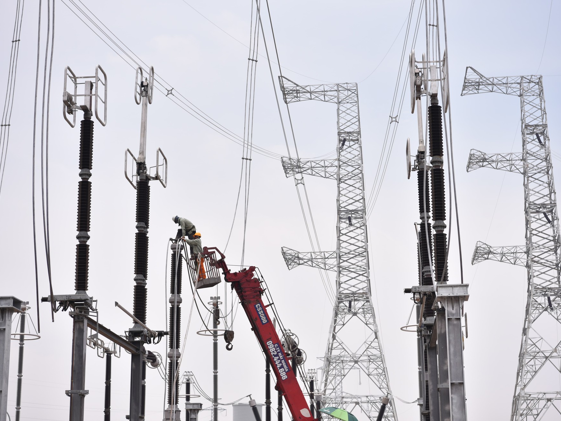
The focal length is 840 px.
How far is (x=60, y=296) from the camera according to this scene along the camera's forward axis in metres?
17.9

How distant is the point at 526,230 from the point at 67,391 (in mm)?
30343

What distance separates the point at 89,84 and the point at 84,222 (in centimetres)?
333

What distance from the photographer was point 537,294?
41791mm

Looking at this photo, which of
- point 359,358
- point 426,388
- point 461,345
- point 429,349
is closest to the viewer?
point 461,345

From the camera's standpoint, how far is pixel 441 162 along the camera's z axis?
17.7 m

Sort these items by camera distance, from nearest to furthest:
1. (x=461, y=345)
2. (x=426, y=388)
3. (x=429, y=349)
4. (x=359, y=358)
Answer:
(x=461, y=345) → (x=429, y=349) → (x=426, y=388) → (x=359, y=358)

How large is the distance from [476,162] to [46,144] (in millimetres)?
32098

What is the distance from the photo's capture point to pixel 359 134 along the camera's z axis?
41806mm

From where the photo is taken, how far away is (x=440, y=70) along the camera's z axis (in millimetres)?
18213

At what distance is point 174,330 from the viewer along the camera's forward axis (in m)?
21.4

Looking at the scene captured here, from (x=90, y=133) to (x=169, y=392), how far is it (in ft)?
28.2

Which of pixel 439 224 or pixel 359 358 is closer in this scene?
pixel 439 224

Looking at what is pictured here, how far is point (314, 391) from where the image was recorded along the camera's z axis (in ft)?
107

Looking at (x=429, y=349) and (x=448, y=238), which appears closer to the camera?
(x=448, y=238)

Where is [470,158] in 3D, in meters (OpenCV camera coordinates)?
(10.17, -2.76, 45.23)

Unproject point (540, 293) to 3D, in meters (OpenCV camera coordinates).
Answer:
(12.88, 4.11, 41.79)

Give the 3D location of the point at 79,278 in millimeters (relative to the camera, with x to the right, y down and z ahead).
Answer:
(-4423, 1492, 18555)

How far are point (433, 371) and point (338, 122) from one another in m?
24.4

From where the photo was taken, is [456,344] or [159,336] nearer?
[456,344]

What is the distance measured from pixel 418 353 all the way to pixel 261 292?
8.46 meters

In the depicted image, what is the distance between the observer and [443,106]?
17.7 m

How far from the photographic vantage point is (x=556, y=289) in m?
41.6
